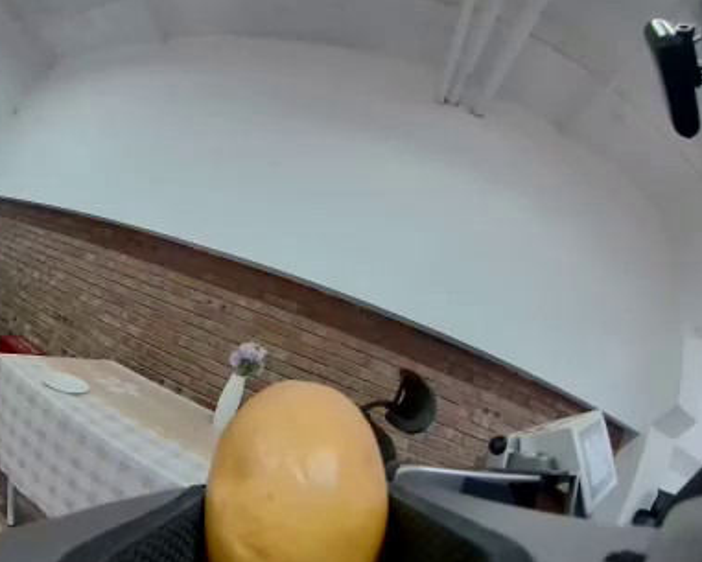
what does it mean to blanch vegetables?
Boil them briefly, then cool them in ice water

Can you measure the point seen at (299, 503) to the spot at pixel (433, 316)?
1.26m

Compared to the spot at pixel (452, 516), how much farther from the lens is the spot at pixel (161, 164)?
1.31m

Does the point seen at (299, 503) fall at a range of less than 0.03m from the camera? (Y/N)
N

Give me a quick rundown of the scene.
A tilted, wide-angle indoor view shows a wall that's brick on the lower part and plain white above, with pipes up near the ceiling. A table with a checked cloth is on the left, and a black lamp-like object and some pale boxy equipment are further right. A rounded yellow-orange object fills the bottom centre, between the dark gripper fingers.

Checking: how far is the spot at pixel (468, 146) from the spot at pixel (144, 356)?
2.12m

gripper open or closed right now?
Partly open, around a rounded yellow-orange object

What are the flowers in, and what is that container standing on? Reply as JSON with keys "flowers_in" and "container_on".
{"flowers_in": "white vase", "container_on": "table"}

